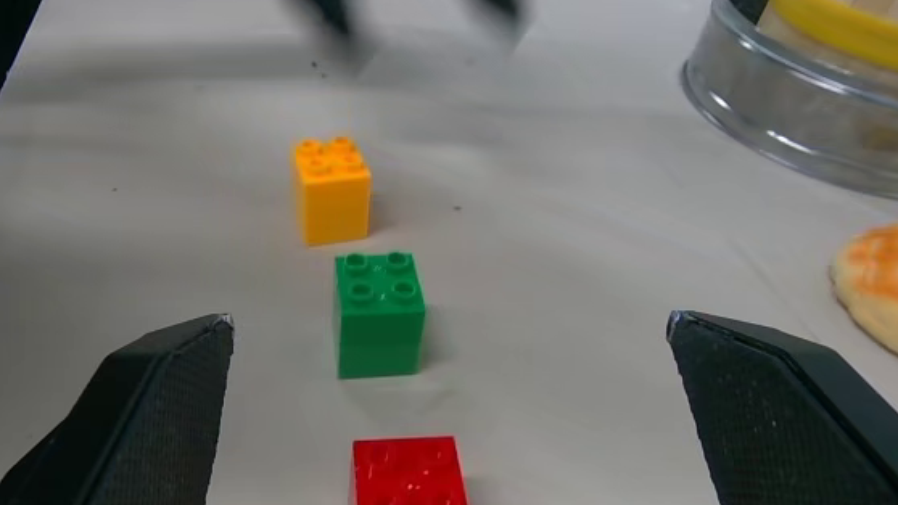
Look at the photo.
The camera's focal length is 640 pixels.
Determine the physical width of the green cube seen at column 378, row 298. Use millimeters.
32 mm.
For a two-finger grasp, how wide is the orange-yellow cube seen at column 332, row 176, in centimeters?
3.3 cm.
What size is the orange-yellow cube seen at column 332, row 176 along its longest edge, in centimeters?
4.7 cm.
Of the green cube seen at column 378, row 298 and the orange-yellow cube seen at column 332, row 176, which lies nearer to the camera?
The green cube.
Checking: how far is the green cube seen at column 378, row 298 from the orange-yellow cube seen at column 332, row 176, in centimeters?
7.4 cm.
